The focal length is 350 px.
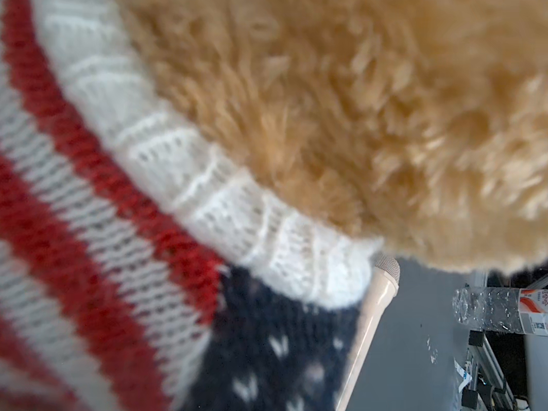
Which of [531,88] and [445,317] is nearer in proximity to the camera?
[531,88]

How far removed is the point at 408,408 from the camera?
499 millimetres

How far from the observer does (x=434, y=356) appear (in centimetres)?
58.2

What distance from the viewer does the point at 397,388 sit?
483 mm

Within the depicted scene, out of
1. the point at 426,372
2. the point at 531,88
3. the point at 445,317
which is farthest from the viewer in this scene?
the point at 445,317

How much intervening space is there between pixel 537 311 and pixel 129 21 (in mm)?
723

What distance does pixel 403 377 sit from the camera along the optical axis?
494mm

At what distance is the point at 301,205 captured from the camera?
0.063 m

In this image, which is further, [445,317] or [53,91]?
[445,317]

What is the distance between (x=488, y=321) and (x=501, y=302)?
1.87 inches

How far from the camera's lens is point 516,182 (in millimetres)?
55

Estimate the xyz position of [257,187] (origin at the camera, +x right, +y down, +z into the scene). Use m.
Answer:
(-0.003, -0.003, 0.061)

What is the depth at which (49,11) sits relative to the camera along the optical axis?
0.056 meters

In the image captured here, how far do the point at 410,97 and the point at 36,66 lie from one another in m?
0.061

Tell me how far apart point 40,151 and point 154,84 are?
0.069 ft

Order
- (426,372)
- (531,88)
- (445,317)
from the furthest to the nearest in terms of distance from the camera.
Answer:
(445,317) > (426,372) > (531,88)

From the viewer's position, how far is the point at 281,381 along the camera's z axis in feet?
0.210

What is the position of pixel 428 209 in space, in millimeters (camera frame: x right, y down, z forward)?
(27, 1, 59)

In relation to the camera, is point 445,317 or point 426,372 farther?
point 445,317

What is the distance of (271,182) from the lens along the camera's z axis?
0.062m

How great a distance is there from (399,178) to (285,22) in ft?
0.103

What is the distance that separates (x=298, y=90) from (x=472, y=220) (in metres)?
0.037

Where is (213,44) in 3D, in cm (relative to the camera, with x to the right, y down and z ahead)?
(-1.0, -2.5, 5.6)
